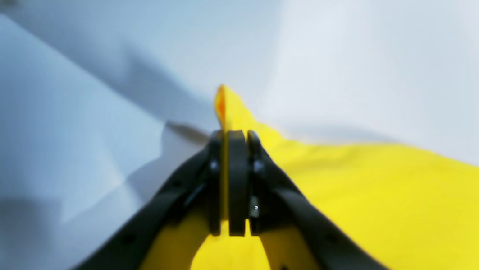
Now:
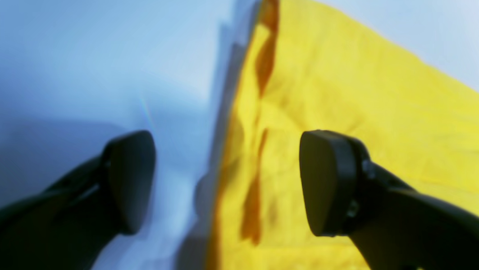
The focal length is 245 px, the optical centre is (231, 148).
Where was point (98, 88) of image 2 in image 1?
out of view
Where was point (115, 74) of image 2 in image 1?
out of view
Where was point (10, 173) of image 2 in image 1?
out of view
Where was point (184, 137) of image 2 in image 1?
out of view
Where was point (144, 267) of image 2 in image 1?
out of view
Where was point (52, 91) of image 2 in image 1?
out of view
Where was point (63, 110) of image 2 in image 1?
out of view
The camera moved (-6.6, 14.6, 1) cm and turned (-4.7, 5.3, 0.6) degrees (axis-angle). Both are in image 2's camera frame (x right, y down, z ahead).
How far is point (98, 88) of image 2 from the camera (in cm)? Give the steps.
In image 1: out of view, so can't triangulate
Estimated depth: about 12.4 cm
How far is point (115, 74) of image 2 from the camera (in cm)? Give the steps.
In image 1: out of view, so can't triangulate
Estimated depth: about 12.7 cm
